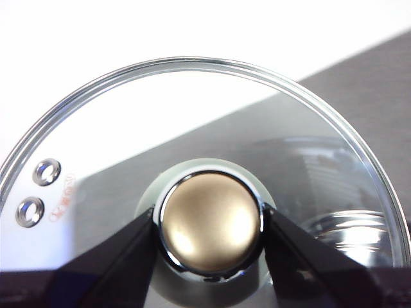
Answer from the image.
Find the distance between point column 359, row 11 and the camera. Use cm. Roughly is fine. Roughly 68 cm.
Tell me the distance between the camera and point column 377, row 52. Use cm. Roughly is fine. Roughly 75 cm.
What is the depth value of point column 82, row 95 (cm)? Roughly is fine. Roughly 20 cm.
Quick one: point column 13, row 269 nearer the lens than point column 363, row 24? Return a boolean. True
